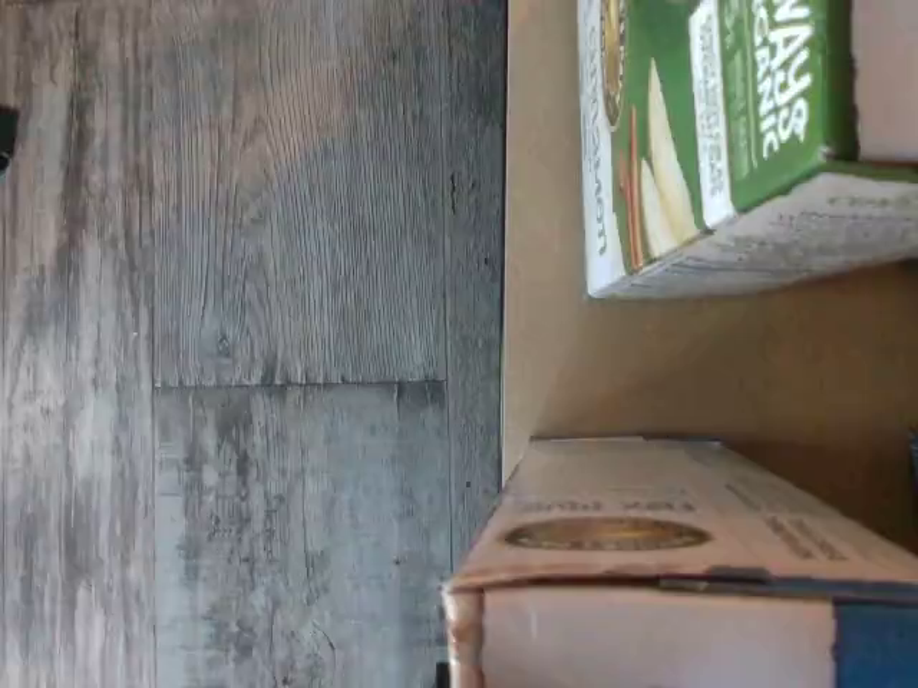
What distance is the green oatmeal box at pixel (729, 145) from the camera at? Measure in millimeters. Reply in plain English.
It's about 136 millimetres away.

